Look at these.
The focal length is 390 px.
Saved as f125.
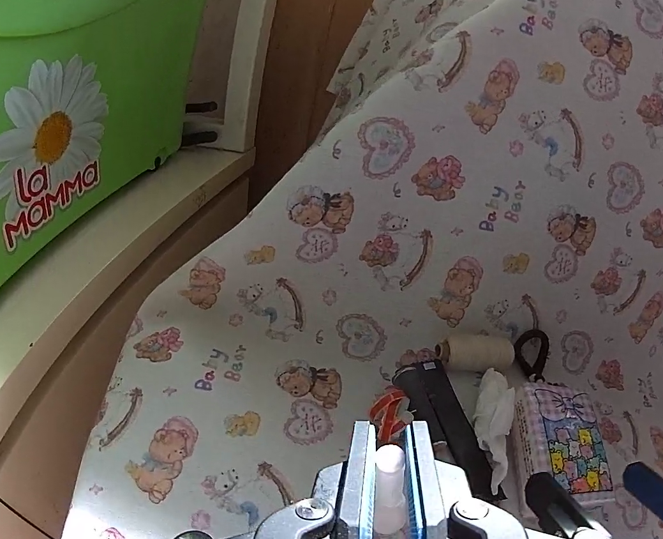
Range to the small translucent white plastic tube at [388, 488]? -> 10.1 cm
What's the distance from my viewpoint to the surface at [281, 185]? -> 21.6 cm
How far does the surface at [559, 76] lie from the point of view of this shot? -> 19.1 cm
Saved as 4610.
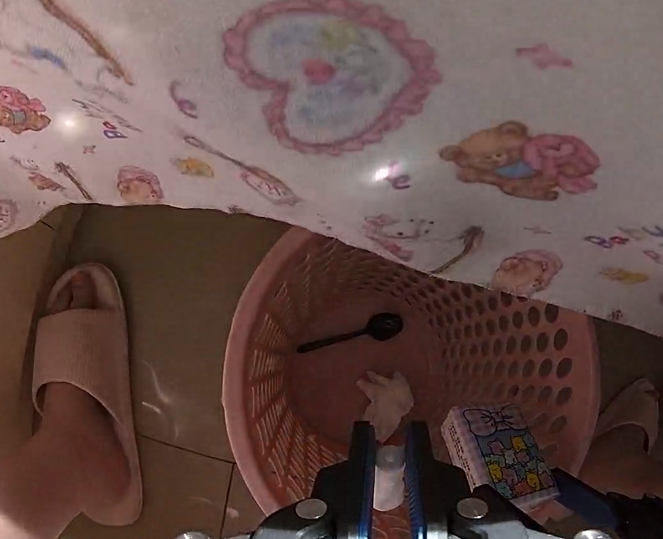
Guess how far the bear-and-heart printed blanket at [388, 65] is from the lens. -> 5.4 cm
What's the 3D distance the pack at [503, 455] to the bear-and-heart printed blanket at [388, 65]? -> 21.8 cm
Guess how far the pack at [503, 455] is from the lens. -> 19.5 cm
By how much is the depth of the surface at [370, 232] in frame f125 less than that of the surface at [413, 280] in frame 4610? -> 12.4 cm
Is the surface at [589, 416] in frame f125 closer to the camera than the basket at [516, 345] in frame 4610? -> Yes
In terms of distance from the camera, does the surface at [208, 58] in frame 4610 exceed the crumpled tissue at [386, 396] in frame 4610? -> No
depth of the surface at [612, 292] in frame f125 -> 23.6 cm
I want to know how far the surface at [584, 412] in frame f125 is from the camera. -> 18.0 cm
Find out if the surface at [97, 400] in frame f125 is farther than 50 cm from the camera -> No
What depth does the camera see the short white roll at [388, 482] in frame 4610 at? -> 11.2 cm
